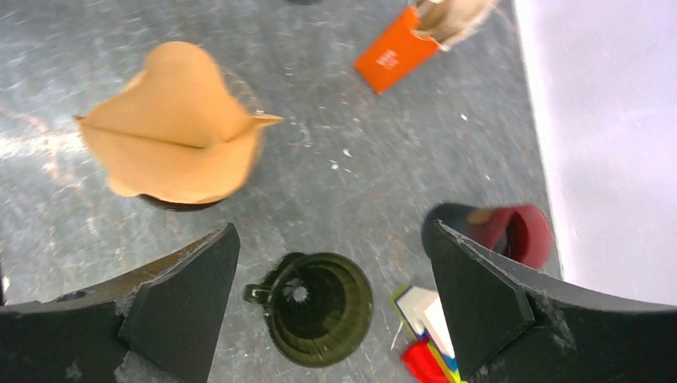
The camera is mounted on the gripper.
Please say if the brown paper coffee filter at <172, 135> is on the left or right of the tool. left
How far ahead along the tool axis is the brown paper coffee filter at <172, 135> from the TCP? approx. 88mm
